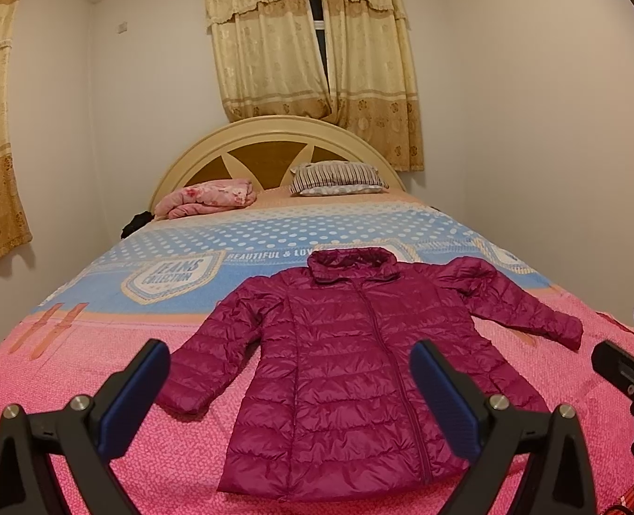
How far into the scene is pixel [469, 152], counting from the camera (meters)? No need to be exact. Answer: 1.93 m from the camera.
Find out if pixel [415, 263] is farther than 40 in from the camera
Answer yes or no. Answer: No
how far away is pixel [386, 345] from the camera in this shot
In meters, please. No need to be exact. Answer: It's about 0.45 m away.
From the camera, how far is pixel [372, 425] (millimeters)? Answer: Approximately 303 mm.
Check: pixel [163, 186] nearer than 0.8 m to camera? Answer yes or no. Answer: No
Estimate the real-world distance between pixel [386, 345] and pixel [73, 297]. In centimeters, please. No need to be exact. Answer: It's about 87 cm.
